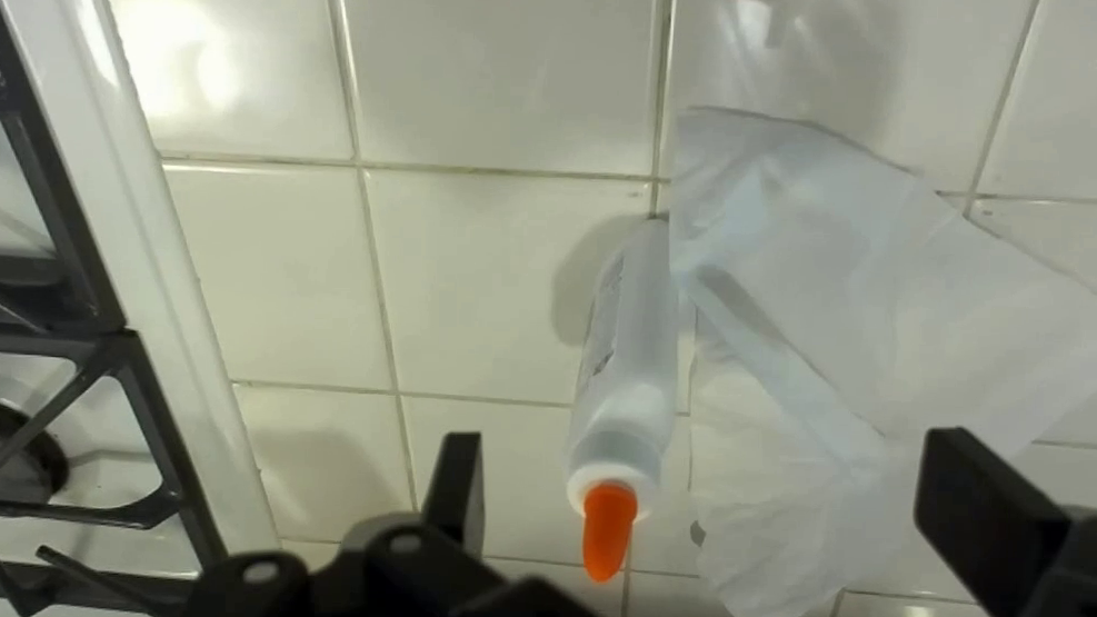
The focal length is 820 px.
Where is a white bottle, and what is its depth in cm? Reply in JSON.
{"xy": [621, 416], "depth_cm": 22.8}
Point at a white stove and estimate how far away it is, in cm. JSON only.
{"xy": [49, 488], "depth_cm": 47.7}
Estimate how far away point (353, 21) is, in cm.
27.6
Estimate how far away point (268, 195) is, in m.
0.32
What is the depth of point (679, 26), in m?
0.26
